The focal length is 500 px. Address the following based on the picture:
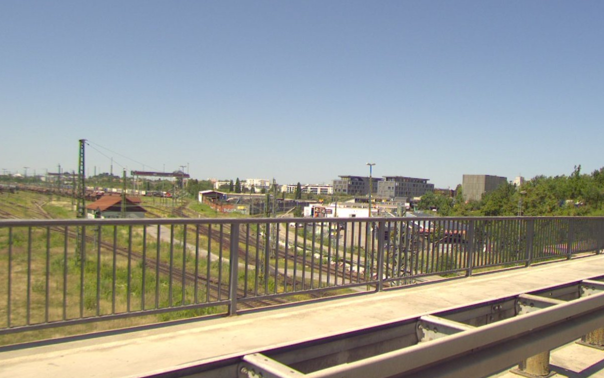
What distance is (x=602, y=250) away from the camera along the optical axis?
13140mm

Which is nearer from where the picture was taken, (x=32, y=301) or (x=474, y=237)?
(x=474, y=237)

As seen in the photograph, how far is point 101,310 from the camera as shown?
37616 millimetres

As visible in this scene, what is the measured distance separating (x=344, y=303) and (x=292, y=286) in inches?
276

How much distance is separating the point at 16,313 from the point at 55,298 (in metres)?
5.32

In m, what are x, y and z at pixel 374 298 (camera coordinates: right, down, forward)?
(6.51, 9.41, 44.01)

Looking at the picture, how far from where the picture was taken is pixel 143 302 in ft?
125

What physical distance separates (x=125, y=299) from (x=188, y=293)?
5.46 metres

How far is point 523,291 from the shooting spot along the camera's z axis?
7.15 metres

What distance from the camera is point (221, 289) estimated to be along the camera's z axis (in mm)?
49277

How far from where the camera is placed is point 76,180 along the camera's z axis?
55.1m

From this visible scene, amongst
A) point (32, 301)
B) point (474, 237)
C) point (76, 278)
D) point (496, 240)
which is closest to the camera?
point (474, 237)

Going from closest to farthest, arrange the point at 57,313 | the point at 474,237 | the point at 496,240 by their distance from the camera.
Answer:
the point at 474,237, the point at 496,240, the point at 57,313

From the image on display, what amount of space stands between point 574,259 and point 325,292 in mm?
38775

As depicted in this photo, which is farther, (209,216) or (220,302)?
(220,302)

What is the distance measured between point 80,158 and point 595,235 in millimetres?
53540

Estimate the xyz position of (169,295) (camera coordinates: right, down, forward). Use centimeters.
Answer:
(-1088, 838, 4064)

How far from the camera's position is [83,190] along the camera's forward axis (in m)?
55.5

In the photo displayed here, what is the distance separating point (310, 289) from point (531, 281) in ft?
141

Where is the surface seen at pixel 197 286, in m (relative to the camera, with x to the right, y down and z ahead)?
(-9.64, 8.67, 45.68)

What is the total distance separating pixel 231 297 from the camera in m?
46.0

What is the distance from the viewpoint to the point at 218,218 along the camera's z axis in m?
5.06

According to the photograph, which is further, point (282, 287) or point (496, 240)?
point (282, 287)
